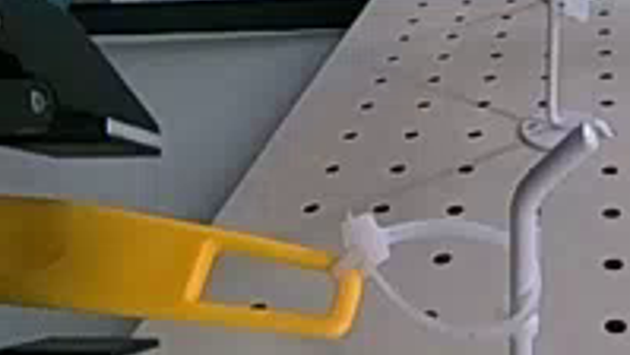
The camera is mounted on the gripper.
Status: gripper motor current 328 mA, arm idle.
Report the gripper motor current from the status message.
328 mA
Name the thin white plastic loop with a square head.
a zip tie
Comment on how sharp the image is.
The image is rather soft and blurry, with little fine detail.
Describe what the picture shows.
A yellow object with a rectangular opening hangs by a white zip tie from a metal hook, in front of a white perforated board.
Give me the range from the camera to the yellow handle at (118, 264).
12.6 centimeters
